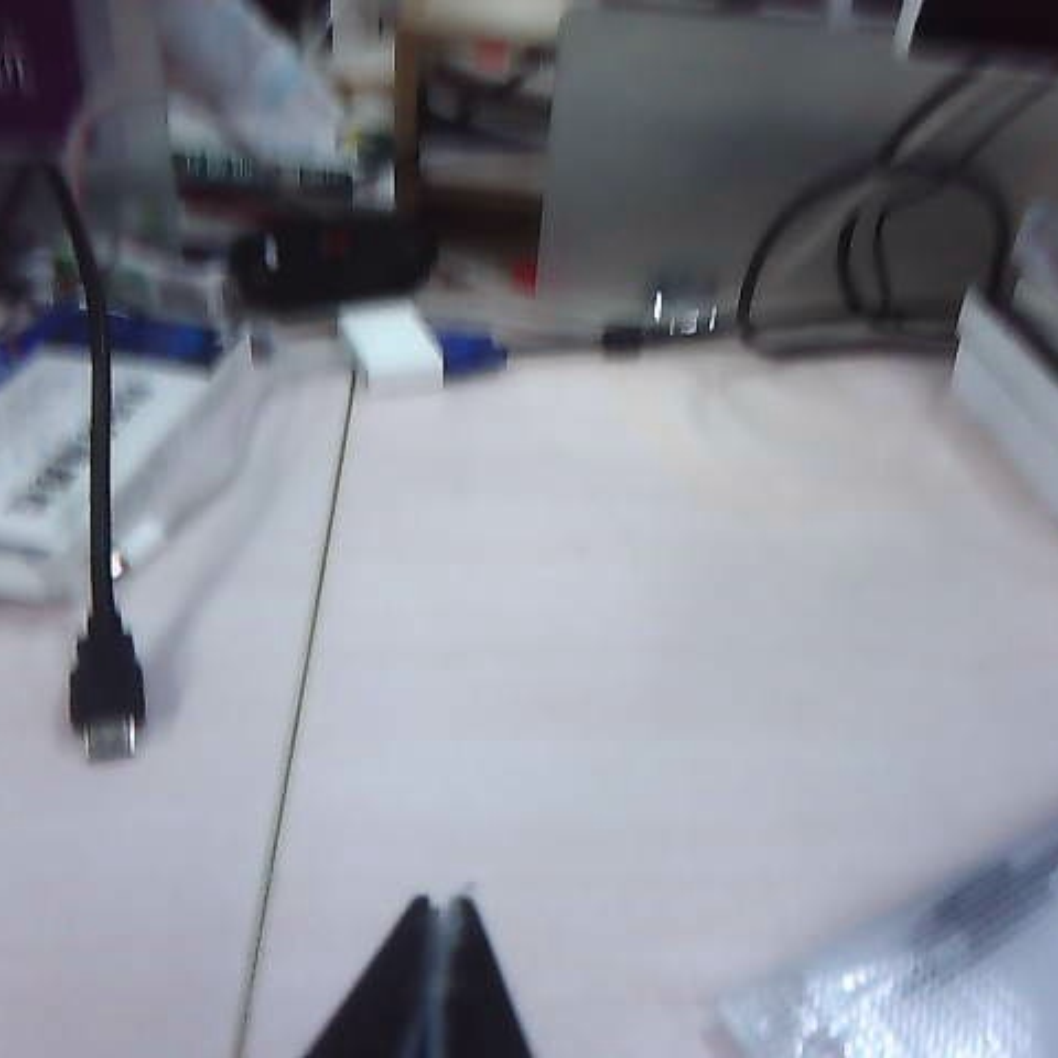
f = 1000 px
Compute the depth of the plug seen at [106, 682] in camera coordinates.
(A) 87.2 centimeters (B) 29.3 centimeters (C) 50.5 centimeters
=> B
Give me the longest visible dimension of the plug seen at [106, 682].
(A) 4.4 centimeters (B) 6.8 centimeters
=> A
